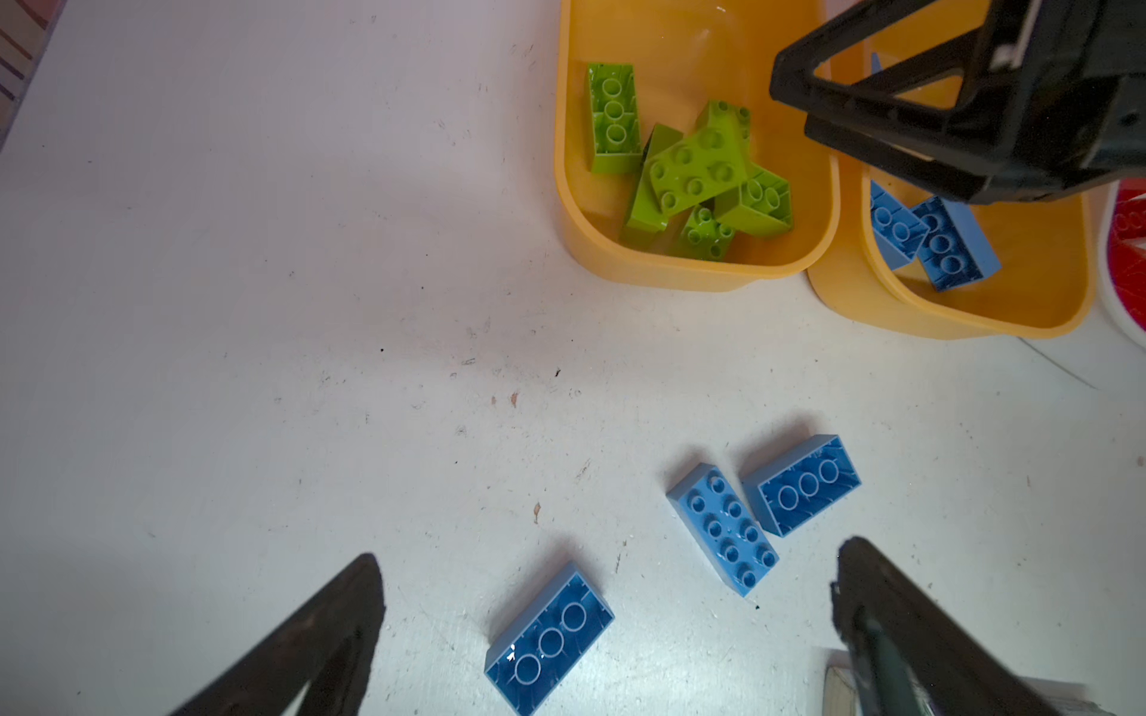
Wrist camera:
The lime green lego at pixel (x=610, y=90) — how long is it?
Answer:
Maybe 2.8 inches.
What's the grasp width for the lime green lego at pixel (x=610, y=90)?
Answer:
Roughly 1.3 inches.
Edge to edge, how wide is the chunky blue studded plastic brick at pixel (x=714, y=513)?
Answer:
That'd be about 1.3 inches.
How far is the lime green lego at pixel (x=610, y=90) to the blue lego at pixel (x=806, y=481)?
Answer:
Just about 10.6 inches.
